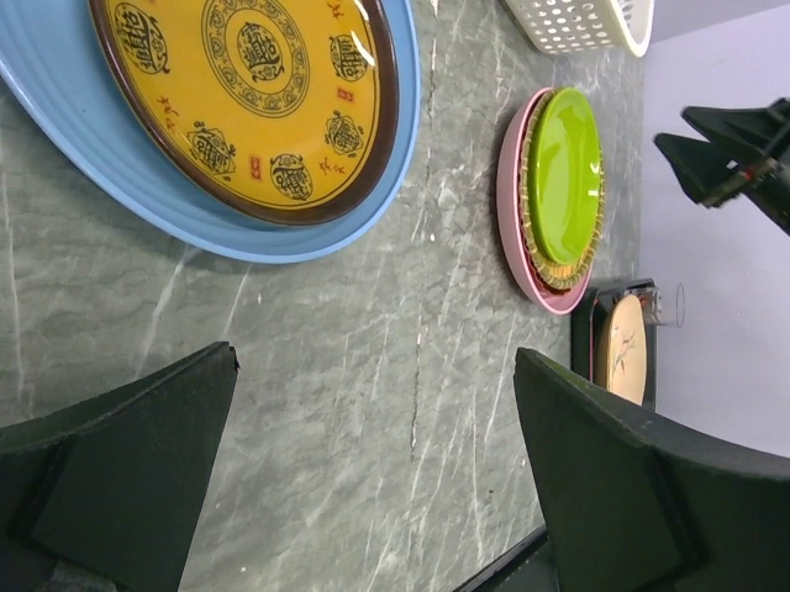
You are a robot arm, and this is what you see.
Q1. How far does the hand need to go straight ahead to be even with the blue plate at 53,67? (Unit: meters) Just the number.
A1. 0.071

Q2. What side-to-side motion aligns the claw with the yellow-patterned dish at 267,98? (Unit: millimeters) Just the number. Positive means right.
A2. -51

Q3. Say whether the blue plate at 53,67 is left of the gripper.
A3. yes

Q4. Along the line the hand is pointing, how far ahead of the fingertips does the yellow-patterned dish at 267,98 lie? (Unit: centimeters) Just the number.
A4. 12.0

